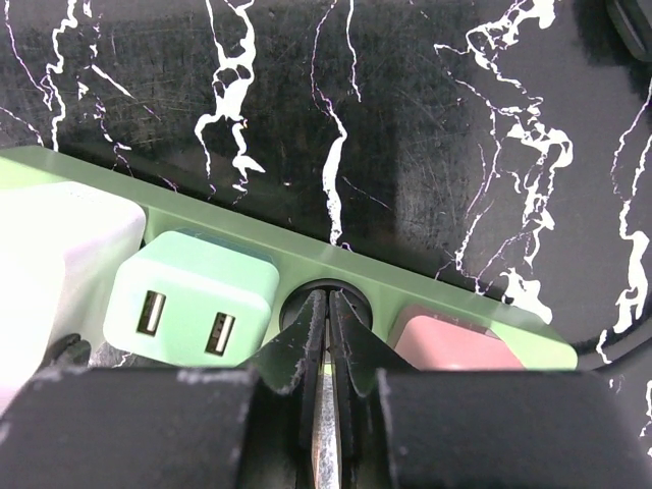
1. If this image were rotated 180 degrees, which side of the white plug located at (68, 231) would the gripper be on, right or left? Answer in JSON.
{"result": "left"}
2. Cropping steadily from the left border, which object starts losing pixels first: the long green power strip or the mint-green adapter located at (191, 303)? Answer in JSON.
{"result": "the mint-green adapter"}
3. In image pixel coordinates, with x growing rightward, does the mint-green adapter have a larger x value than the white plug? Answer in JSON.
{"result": "yes"}
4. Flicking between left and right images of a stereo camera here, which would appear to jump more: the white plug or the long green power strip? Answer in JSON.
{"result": "the white plug"}
